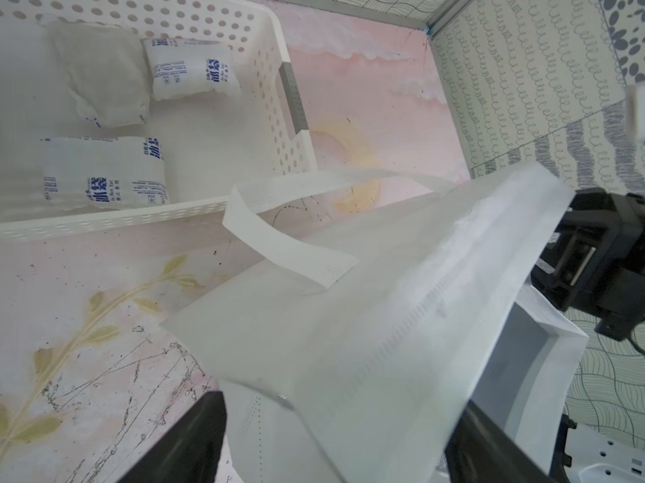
Along the gripper's forward direction, how far do the fingertips have left to the basket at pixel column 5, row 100, in metres? -> 0.231 meters
I'm trying to aim at the basket — tell me the sideways and up/down shift. (Unit: metres) -> 0.305 meters to the left / 0.082 meters up
